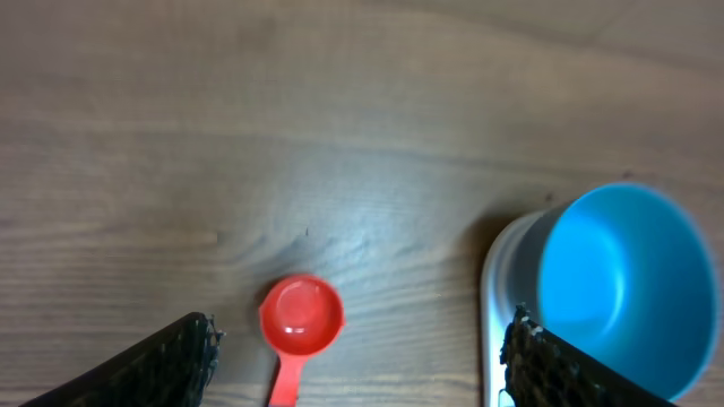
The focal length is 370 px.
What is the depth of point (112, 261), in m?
0.29
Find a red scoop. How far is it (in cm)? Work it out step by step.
Pixel: (302, 310)
Endpoints: (268, 343), (336, 335)
Span in the image = √((336 − 268)² + (343 − 335)²) = 68 px
Real span ≈ 5.3 cm
Depth = focal length × real span / span in the image = 370 × 5.3 / 68 = 28.8 cm
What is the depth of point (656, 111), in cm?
45.0
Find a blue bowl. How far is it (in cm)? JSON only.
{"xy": [629, 288], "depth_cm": 34.3}
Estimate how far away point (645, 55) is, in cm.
45.8
